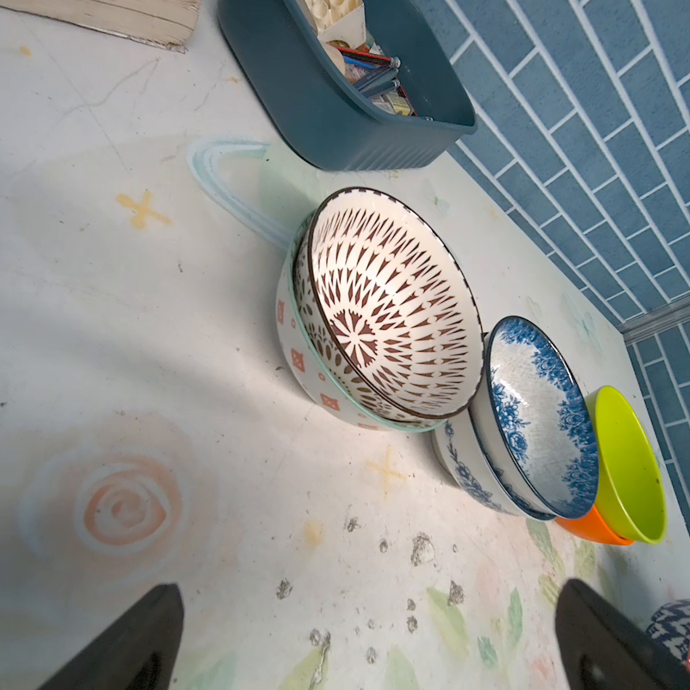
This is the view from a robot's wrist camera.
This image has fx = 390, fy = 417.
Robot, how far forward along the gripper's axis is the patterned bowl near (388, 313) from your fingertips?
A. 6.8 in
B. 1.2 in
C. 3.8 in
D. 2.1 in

A.

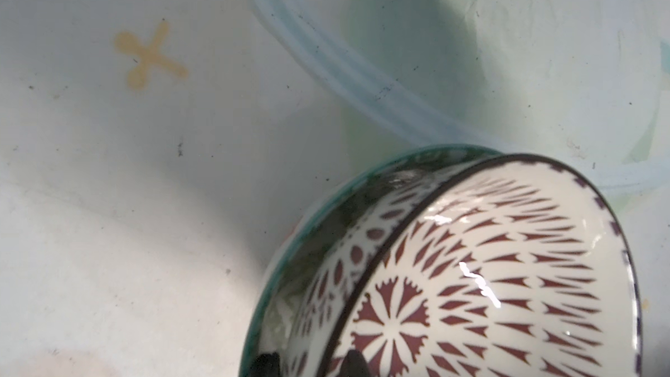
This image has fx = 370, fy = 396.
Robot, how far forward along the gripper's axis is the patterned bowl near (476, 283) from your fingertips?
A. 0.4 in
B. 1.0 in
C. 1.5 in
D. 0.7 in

C.

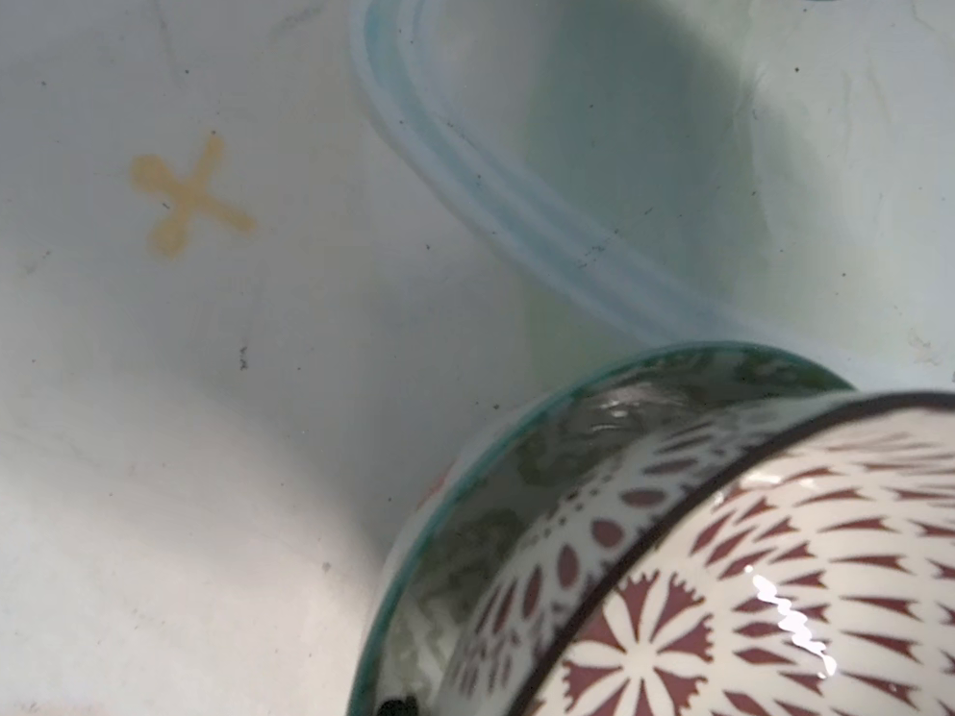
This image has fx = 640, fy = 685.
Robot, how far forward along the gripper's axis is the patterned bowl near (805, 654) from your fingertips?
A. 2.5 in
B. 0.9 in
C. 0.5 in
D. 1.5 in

B.

